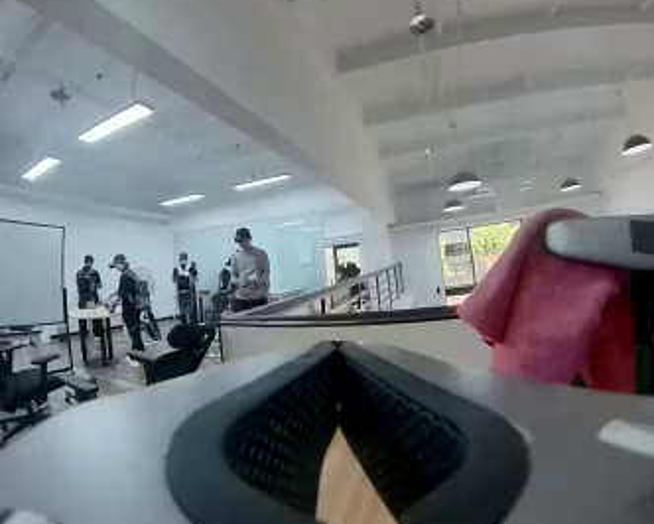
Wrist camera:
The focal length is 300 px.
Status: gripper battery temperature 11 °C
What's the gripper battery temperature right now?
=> 11 °C
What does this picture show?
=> It shows a wide view of a bright indoor workspace with people standing in the background and a draped cloth and dark mesh-textured object up close.
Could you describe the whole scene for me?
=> This is a bright, white-walled room with strip lights and dome-shaped pendant lamps overhead. Several people in caps stand on the left near a table, a whiteboard and some black office chairs. In the foreground are a grey surface, a dark mesh-textured object and a pinkish-red cloth draped on the right.
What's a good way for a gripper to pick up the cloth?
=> Pinch a fold gently and lift.
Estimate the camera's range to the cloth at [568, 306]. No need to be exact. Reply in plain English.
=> I'd say 15 cm.
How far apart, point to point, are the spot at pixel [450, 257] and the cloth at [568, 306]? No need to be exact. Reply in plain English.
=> Looks like 615 cm.
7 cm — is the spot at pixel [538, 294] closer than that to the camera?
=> No
